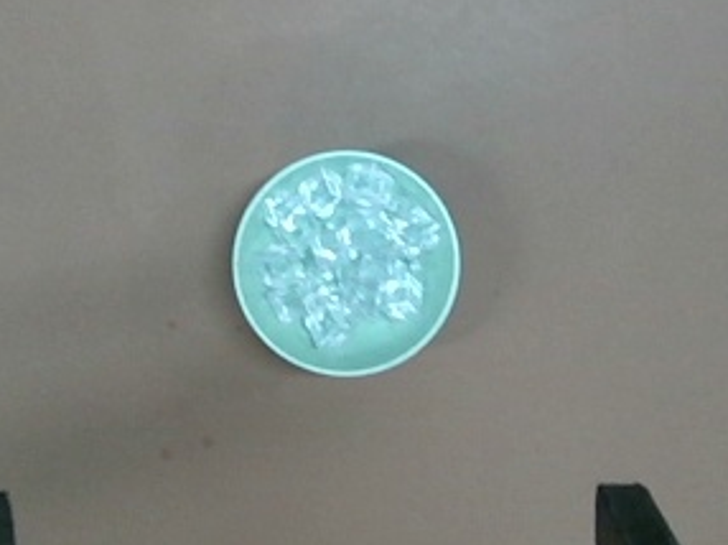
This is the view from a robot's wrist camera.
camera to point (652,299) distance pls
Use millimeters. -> I'd estimate 643 millimeters.
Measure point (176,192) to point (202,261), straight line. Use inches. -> That's roughly 1.8 inches.
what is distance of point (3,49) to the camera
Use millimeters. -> 607 millimeters from the camera.
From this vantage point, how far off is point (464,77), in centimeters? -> The camera is 61.7 centimeters from point (464,77).
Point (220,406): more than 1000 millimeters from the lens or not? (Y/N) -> N
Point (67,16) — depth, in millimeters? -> It's roughly 604 millimeters from the lens.
